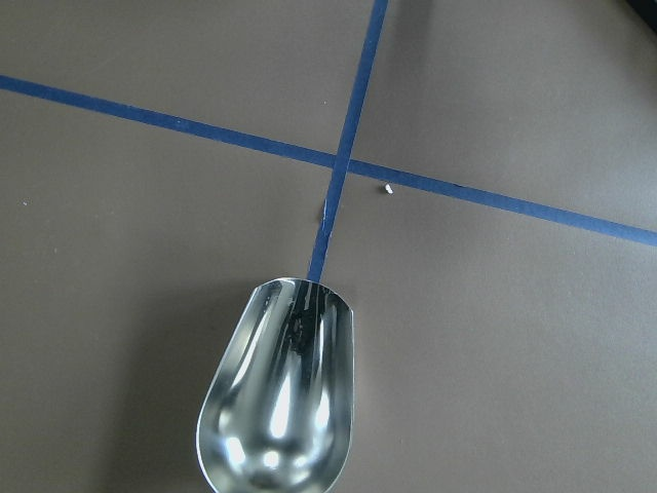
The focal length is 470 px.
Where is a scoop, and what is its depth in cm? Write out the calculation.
Location: (277, 411)
Endpoints: (210, 385), (352, 385)
Size in the image = 352 - 210 = 142 px
Actual size ≈ 9.4 cm
Distance = focal length * actual size / size in the image = 470 * 9.4 / 142 = 31.1 cm
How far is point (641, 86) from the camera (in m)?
0.35
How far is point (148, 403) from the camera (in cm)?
33.5
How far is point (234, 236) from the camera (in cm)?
34.3
